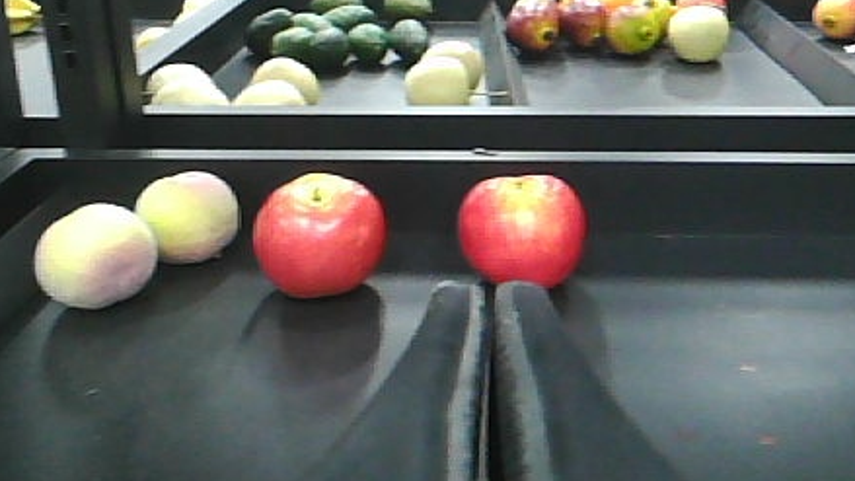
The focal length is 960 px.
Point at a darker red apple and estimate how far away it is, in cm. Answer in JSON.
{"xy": [519, 222], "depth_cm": 71.6}
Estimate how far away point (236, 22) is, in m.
1.433
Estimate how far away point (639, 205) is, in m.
0.843
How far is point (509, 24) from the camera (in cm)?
141.1
